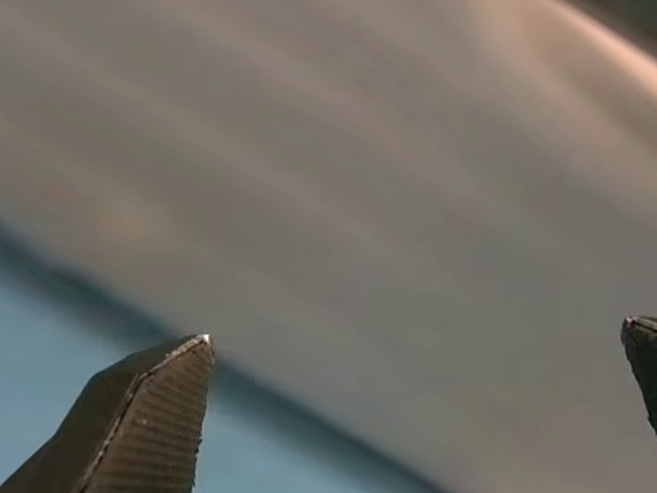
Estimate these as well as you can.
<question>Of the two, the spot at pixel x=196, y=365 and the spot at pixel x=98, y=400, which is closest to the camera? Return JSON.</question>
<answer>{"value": "spot at pixel x=98, y=400"}</answer>
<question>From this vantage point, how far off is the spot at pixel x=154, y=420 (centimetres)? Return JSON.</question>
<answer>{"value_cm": 8.2}</answer>
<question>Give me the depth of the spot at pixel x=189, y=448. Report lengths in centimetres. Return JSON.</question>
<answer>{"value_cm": 9.6}</answer>
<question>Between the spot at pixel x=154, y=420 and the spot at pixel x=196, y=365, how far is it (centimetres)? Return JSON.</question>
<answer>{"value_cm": 1.9}</answer>
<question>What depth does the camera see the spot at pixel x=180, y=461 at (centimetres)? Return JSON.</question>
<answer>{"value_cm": 9.2}</answer>
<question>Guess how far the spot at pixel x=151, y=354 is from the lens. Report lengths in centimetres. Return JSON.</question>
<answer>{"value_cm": 9.2}</answer>
